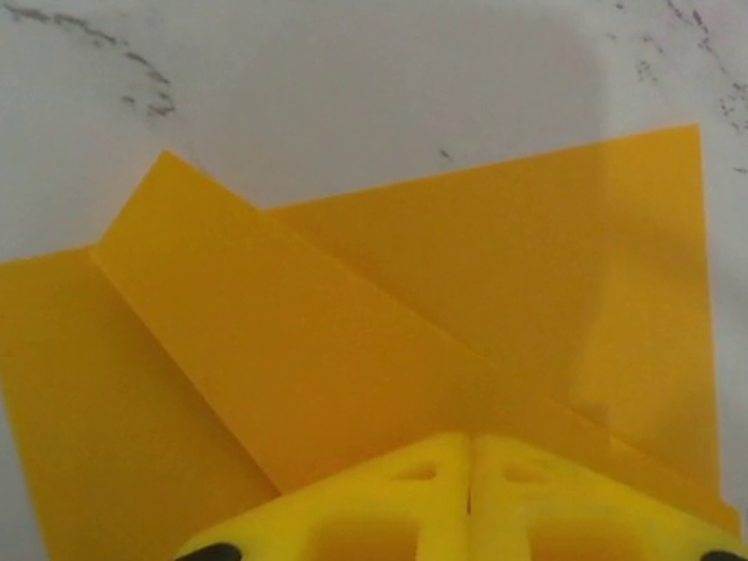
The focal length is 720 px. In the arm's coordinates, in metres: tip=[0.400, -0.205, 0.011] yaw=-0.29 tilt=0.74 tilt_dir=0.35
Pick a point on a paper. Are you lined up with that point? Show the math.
Paper: at (429, 289)
Where the gripper would land, going straight down: (469, 472)
Offset right in the image: about -0.006 m
Offset up in the image: about 0.024 m
Image right, in the arm's axes = (cos(yaw), sin(yaw)) = (cos(-0.29), sin(-0.29)) = (0.958, -0.286)
Image up, in the arm's axes = (-sin(yaw), cos(yaw)) = (0.286, 0.958)
Move = offset right * image right + offset up * image up = -0.006 * (0.958, -0.286) + 0.024 * (0.286, 0.958) = (0.001, 0.025) m
Goal = tip + move = (0.400, -0.205) + (0.001, 0.025) = (0.401, -0.180) m
Distance to move = sqrt(0.001^2 + 0.025^2) = 0.025 m
Lined up (within 0.02 m)? 0.025 >= 0.02, so no
